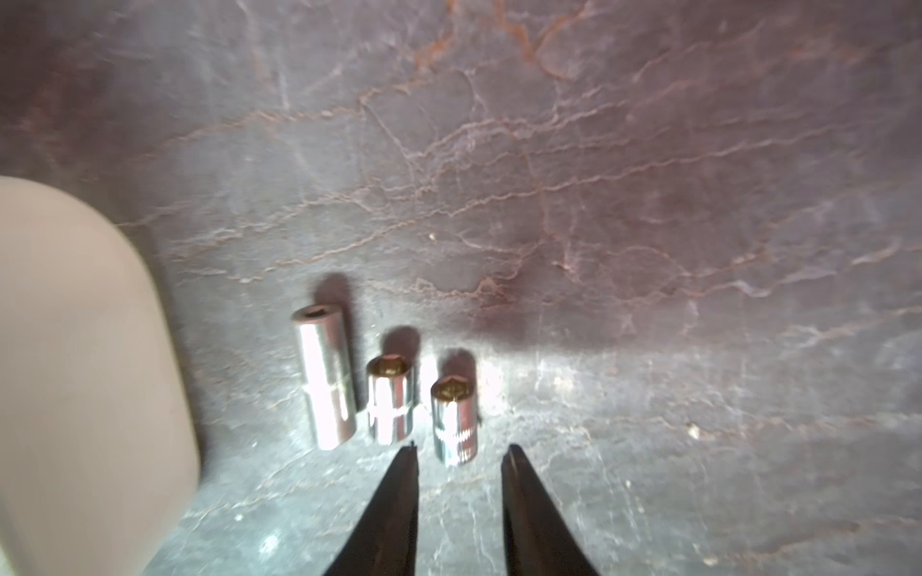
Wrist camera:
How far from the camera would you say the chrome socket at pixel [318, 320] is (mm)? I'd estimate 107 millimeters.
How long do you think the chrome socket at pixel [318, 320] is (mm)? About 49 millimeters, I think.
